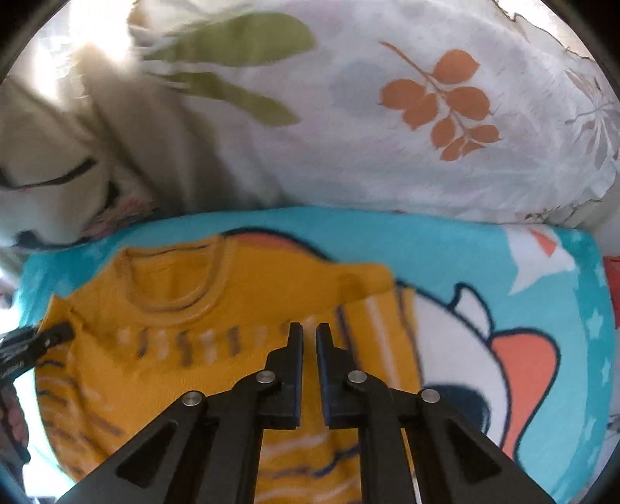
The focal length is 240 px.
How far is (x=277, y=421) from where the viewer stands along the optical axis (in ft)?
0.205

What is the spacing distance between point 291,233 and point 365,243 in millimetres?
61

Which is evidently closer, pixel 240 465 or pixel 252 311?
pixel 240 465

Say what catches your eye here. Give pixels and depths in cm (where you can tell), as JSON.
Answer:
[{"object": "cartoon-face pillow", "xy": [50, 182]}, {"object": "sweater", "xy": [174, 349], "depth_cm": 14.3}]

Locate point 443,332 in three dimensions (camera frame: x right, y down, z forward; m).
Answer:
(0.104, 0.050, 0.155)

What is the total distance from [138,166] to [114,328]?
0.553 feet

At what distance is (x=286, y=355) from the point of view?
3.64 inches

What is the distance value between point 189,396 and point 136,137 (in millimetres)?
227

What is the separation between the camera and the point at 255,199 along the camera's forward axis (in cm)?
22.8

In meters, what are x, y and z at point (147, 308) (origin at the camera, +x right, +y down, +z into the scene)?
(-0.132, 0.035, 0.165)

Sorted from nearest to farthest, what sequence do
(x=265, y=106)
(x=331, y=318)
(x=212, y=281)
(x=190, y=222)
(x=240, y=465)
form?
(x=240, y=465), (x=265, y=106), (x=331, y=318), (x=212, y=281), (x=190, y=222)

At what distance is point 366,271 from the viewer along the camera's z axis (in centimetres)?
15.1

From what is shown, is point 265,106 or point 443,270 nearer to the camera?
point 265,106

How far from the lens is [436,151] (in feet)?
0.398

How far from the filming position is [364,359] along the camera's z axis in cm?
12.4

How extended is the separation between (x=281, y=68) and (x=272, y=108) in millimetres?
28

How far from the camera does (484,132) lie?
95 mm

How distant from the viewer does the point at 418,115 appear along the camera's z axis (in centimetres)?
10.0
